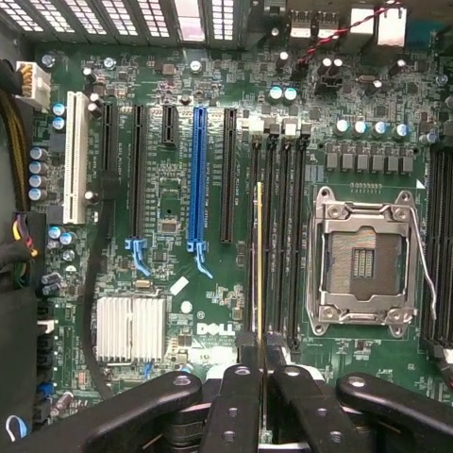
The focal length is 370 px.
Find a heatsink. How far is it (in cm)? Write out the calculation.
Location: (129, 328)
Endpoints: (97, 328), (164, 328)
Size in the image = 164 - 97 = 67 px
Physical size ≈ 4.5 cm
Distance from the camera = focal length · physical size / size in the image = 370 · 4.5 / 67 = 24.9 cm
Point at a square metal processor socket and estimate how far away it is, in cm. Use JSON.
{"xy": [362, 260], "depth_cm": 25.6}
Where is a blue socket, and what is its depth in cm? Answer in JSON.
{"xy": [198, 174], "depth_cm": 25.0}
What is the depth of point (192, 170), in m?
0.250
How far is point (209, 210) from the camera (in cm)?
25.6
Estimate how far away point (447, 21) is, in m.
0.238
